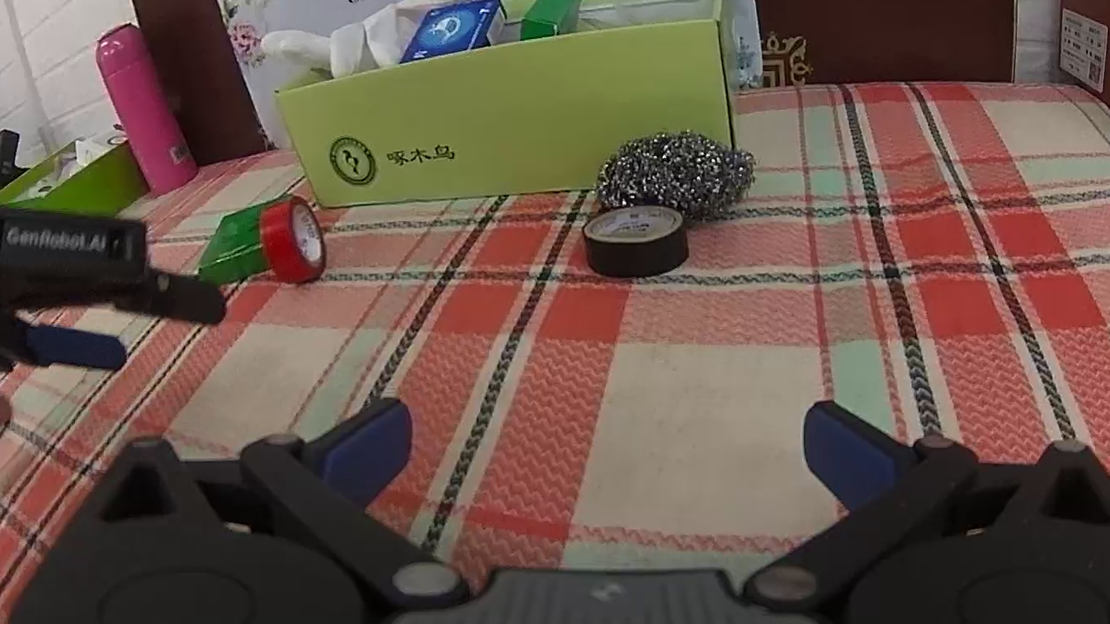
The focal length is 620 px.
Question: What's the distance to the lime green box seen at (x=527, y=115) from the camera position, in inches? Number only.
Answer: 12.6

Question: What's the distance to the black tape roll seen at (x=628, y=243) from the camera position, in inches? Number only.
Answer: 10.3

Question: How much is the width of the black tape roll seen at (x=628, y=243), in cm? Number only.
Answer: 4.4

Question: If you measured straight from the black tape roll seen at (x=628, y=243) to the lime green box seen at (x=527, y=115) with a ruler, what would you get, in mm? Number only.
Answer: 103

